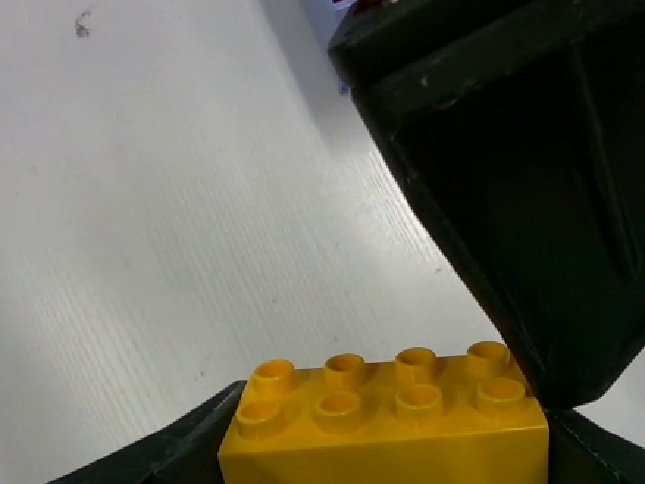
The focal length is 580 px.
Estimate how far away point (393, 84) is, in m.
0.065
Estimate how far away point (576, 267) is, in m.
0.095
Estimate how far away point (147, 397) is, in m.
0.304
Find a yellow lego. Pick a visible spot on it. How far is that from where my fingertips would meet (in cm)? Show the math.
Where the fingertips would meet: at (384, 395), depth ≈ 14.9 cm
Yellow lego: at (346, 440), depth ≈ 10.9 cm
Forward = object depth - fingertip depth = 10.9 - 14.9 = -4.0 cm
Right of the fingertips ≈ -0.7 cm
Down from the fingertips ≈ 0.3 cm
Distance = √(forward² + right² + down²) = √((-4.0)² + (-0.7)² + 0.3²) = 4.1 cm
